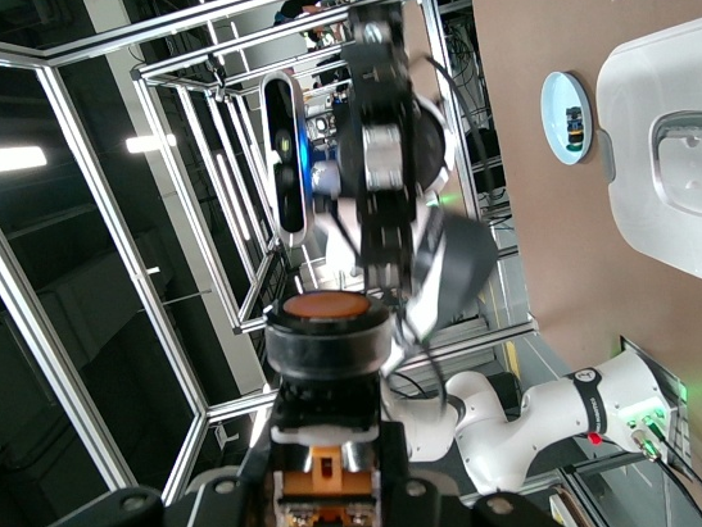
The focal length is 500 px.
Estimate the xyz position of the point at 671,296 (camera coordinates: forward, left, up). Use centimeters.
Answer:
(80.8, -53.9, -5.6)

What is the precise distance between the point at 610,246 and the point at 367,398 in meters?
0.992

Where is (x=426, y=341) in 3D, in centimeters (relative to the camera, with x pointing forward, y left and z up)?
(36.0, -5.5, -5.7)

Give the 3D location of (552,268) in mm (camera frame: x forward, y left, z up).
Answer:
(1340, -552, -14)

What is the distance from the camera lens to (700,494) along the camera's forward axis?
0.883 m

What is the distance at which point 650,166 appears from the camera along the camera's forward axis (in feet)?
1.707

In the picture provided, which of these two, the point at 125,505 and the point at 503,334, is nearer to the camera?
the point at 125,505

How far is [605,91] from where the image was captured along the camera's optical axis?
567mm

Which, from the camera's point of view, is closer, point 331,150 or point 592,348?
point 331,150

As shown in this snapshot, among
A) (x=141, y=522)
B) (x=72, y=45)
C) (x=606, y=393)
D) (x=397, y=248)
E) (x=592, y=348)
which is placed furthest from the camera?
(x=72, y=45)

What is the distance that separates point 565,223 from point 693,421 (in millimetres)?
503

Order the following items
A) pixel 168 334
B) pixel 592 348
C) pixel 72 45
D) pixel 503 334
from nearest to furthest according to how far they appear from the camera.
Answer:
pixel 592 348
pixel 72 45
pixel 168 334
pixel 503 334

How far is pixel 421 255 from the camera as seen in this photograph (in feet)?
1.080

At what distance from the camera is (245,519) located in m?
0.108

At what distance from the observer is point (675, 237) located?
1.670ft

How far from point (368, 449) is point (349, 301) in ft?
0.136

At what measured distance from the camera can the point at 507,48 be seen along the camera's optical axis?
4.021 feet

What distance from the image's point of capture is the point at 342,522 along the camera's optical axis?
0.138 meters

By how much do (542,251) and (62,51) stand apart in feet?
4.626

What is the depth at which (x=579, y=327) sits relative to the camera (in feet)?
4.131

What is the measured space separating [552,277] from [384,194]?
3.996 feet

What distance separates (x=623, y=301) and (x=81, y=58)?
1.480 m

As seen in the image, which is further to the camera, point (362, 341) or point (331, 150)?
point (331, 150)
